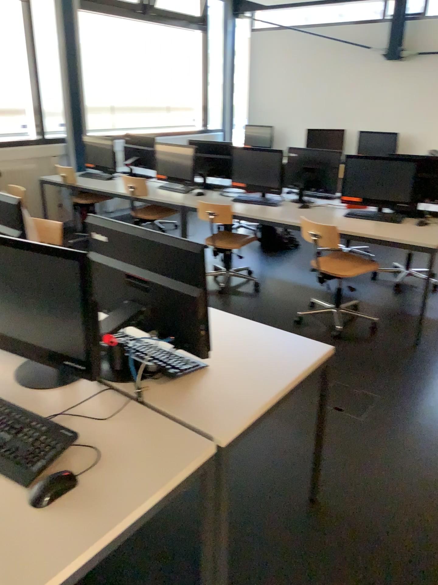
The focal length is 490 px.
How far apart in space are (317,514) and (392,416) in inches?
34.2

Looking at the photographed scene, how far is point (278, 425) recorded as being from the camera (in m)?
2.56

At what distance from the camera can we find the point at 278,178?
4.58 metres

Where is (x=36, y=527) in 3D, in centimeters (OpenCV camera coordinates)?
(-39, 52, 104)

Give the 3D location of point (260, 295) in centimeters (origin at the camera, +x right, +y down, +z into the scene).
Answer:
(37, 8, 423)

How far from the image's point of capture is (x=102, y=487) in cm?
115

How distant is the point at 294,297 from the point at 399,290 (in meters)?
0.88

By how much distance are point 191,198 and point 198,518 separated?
3095 mm

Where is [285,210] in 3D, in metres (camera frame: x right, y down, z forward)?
(0.56, -0.64, 4.08)

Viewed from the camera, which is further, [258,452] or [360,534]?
[258,452]

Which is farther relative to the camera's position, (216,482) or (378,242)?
(378,242)

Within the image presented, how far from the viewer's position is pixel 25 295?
1520mm

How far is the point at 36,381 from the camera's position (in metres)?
1.58

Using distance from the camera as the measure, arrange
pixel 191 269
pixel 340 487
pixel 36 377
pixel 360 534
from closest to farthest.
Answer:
1. pixel 191 269
2. pixel 36 377
3. pixel 360 534
4. pixel 340 487

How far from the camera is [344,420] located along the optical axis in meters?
2.61

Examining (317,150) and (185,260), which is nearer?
(185,260)

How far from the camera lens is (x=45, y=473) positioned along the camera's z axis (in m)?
1.17

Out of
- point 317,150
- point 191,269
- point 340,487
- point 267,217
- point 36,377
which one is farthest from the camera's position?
point 317,150

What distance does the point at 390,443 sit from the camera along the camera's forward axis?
2.43m

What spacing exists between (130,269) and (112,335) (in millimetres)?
232

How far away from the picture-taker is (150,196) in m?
4.61

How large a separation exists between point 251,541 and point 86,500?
0.99 m

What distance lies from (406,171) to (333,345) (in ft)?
4.84
